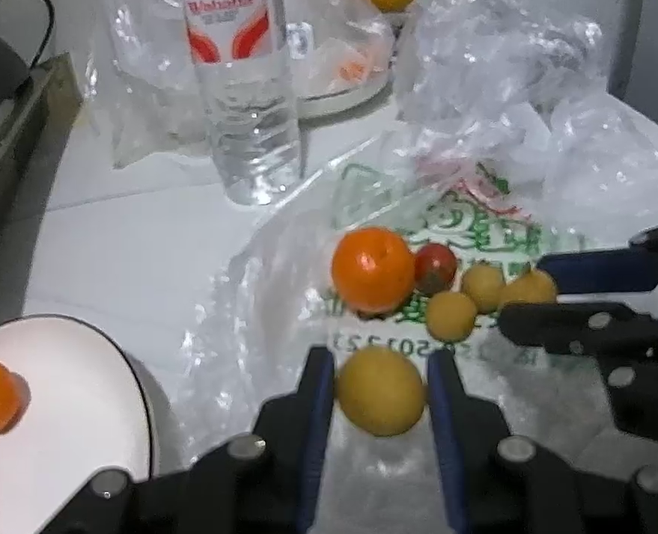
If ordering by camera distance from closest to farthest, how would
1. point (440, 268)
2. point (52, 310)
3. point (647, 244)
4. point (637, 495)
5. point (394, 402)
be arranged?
1. point (637, 495)
2. point (394, 402)
3. point (647, 244)
4. point (440, 268)
5. point (52, 310)

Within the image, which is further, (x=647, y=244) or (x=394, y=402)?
(x=647, y=244)

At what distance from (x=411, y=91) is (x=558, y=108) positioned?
0.105 metres

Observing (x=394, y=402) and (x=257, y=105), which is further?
(x=257, y=105)

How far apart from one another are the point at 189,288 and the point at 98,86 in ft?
0.687

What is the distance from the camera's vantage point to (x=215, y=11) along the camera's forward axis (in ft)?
0.762

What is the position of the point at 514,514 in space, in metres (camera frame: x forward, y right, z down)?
(0.065, 0.030, 0.042)

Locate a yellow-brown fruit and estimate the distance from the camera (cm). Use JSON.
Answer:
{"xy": [380, 392], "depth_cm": 11.5}

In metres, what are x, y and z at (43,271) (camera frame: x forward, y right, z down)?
(0.298, -0.216, 0.006)

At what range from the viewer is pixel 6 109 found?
33.5 centimetres

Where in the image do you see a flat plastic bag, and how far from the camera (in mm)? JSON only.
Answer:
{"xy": [246, 289], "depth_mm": 195}

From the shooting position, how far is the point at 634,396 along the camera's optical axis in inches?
3.55

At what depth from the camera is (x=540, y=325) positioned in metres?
0.147

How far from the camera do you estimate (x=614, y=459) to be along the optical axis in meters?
0.166

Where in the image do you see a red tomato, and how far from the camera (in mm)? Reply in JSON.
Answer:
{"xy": [436, 266], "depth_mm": 240}

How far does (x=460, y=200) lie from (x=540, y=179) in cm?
5.6

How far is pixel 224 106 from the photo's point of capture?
0.275m

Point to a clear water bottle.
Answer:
(242, 49)

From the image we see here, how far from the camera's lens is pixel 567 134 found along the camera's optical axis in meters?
0.278

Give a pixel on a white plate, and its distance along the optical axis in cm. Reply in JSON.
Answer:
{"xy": [110, 363], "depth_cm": 20.3}

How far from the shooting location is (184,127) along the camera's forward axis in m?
0.390

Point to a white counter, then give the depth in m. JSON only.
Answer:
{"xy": [118, 244], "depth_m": 0.313}

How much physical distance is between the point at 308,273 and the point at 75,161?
325mm
